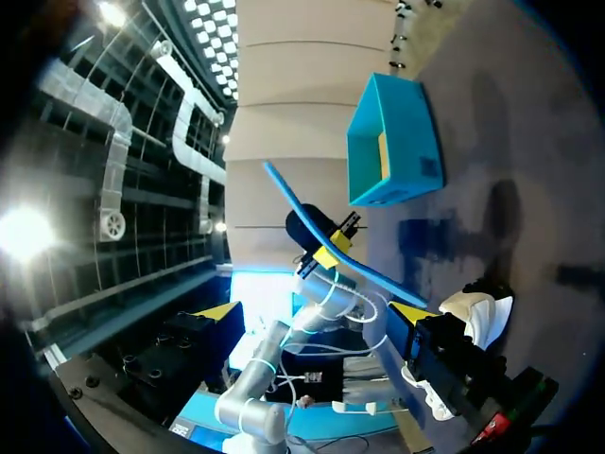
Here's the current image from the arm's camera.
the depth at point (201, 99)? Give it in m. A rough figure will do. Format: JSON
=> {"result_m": 3.83}
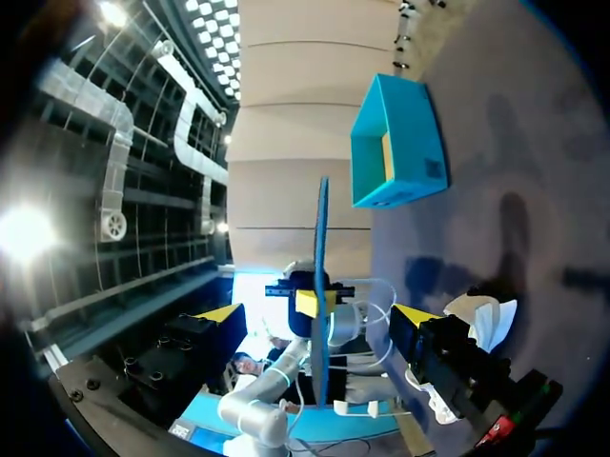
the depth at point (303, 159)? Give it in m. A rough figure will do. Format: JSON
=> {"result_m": 1.78}
